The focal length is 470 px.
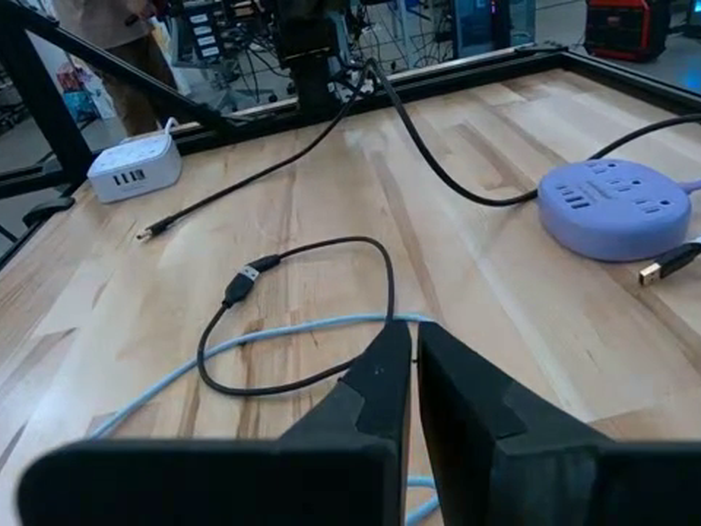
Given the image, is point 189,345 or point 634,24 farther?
point 634,24

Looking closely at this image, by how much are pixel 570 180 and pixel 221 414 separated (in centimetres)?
30.4

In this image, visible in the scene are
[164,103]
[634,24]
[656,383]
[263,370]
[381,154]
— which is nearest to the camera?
[656,383]

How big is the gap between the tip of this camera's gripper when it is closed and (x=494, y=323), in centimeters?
20.1

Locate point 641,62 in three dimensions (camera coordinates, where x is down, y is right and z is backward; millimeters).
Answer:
(-1221, 1771, -2771)

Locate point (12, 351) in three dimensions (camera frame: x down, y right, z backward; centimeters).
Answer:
(7.1, -27.1, -38.7)

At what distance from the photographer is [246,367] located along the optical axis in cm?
31.3

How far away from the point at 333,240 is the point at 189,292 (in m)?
0.129

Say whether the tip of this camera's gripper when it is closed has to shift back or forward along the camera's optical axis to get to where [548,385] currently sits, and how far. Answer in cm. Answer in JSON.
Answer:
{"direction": "forward", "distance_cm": 14.0}

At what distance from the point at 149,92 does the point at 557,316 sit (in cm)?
64.6

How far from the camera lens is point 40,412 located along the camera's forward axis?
0.321 meters

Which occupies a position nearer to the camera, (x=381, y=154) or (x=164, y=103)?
(x=381, y=154)

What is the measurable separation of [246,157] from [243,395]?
41.8cm

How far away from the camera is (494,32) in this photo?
280.5 cm

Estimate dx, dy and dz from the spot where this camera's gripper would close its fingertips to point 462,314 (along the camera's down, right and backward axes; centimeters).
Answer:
(1.6, 5.8, -19.8)

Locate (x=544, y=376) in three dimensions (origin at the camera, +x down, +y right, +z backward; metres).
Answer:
(0.062, 0.106, -0.253)

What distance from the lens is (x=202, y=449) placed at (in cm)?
3.4

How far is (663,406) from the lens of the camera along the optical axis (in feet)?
0.737

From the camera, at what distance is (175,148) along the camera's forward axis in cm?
65.2

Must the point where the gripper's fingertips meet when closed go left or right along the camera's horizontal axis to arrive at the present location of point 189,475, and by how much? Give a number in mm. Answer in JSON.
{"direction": "left", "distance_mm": 26}

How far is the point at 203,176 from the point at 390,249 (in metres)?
0.332

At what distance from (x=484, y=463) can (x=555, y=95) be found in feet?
2.070

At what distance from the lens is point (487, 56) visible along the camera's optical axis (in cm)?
75.3

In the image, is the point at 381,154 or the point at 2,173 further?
the point at 2,173

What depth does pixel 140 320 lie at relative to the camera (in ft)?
1.252

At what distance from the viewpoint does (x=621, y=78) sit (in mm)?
571

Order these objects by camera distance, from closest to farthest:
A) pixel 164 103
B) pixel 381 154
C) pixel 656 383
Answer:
pixel 656 383, pixel 381 154, pixel 164 103
